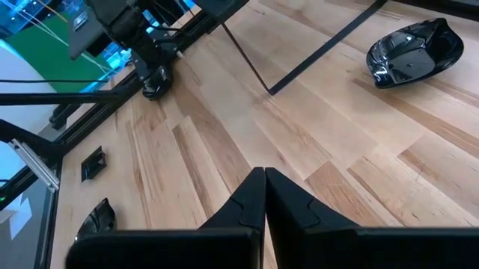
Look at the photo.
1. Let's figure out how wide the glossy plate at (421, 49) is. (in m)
0.061
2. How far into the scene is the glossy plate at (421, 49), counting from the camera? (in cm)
27.7
